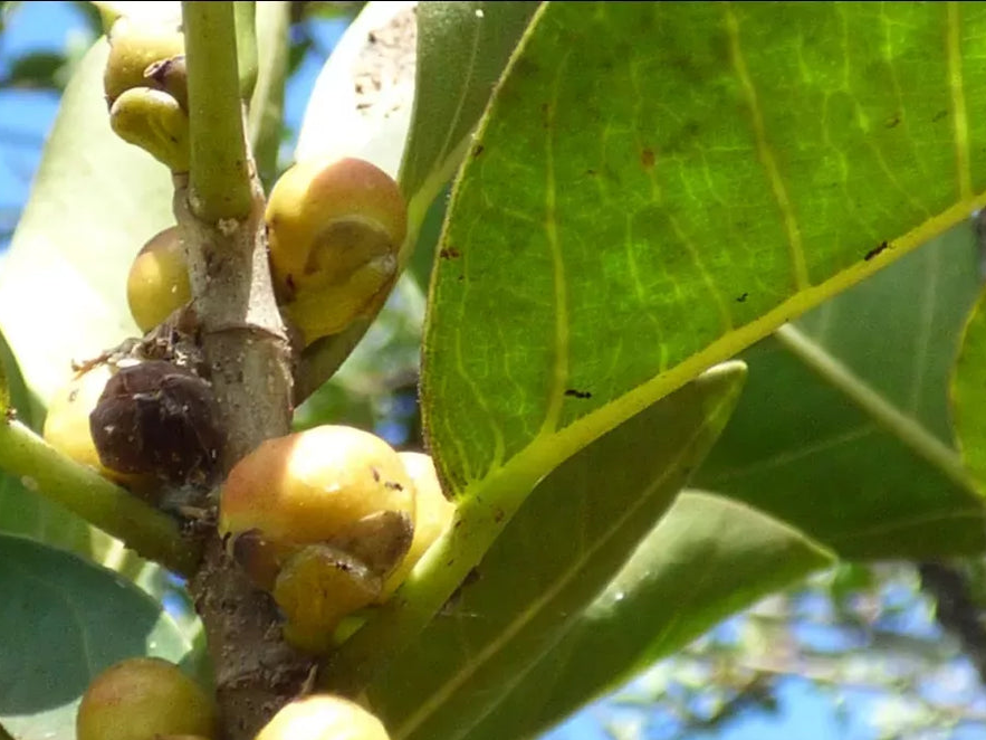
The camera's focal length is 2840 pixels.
Let's figure out how wide the unripe green fig at x=334, y=244 is. Answer: 1.1 centimeters
Tell me the distance between the camera and the unripe green fig at x=334, y=244. Answer: 23.3 centimeters
